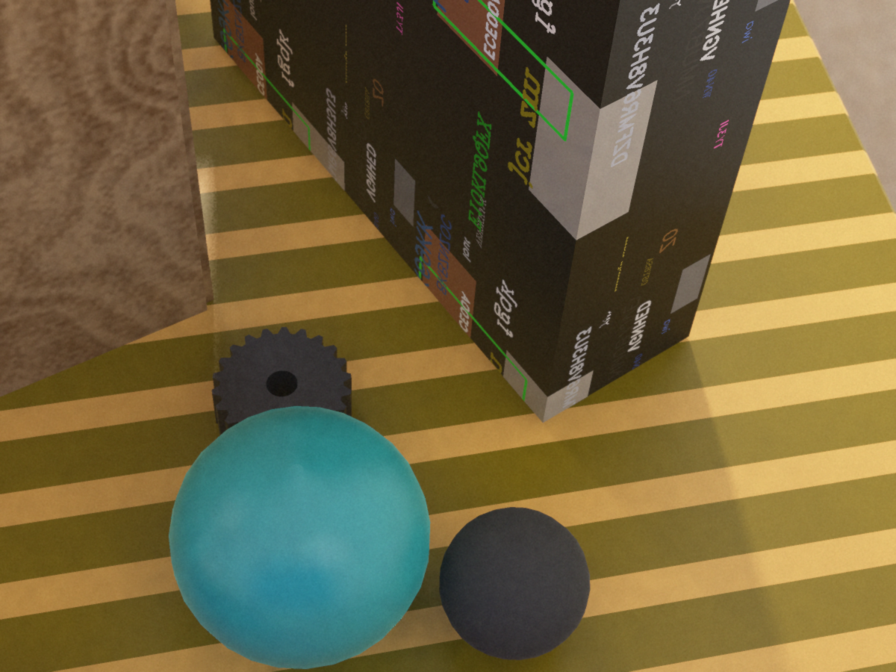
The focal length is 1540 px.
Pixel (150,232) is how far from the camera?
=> 17.1 inches
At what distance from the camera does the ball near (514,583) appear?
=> 15.2 inches
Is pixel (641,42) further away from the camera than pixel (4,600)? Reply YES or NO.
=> NO
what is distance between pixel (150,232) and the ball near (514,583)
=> 5.7 inches
